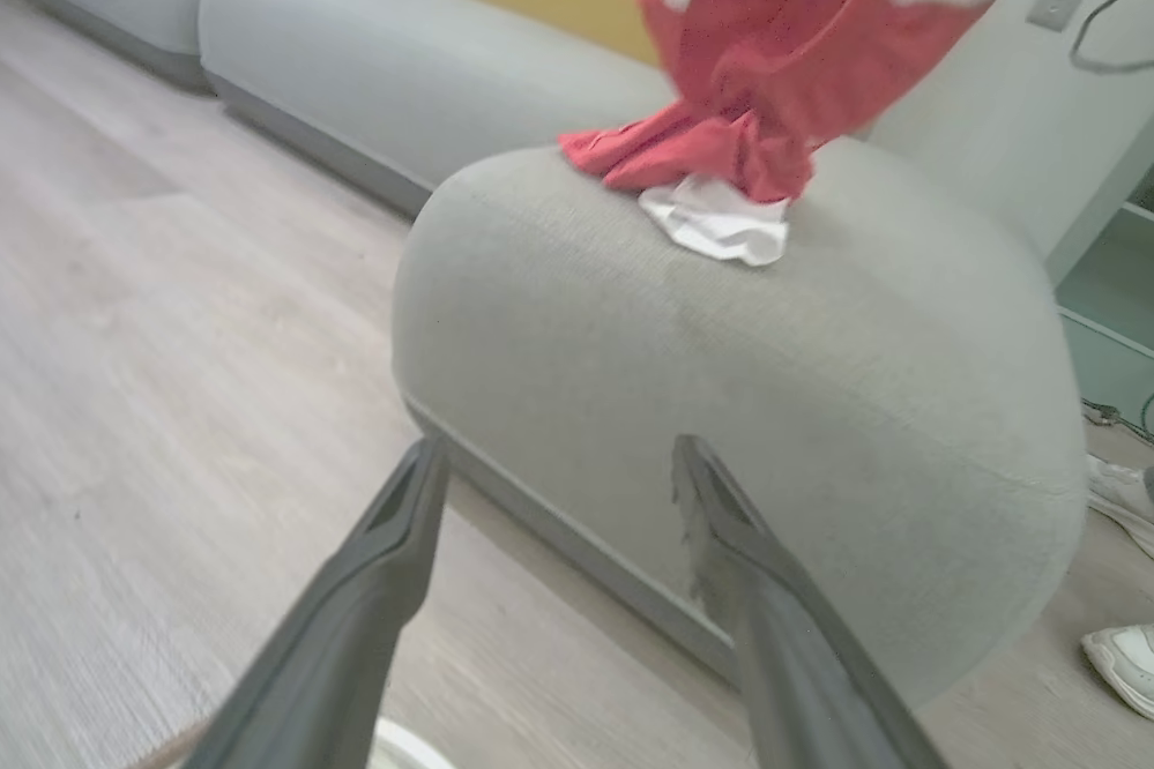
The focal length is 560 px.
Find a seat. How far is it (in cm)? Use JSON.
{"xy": [720, 378], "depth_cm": 39.4}
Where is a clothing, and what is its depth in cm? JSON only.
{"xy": [754, 113], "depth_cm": 42.6}
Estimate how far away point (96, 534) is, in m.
0.51
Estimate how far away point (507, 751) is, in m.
0.46
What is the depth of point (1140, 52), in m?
1.34
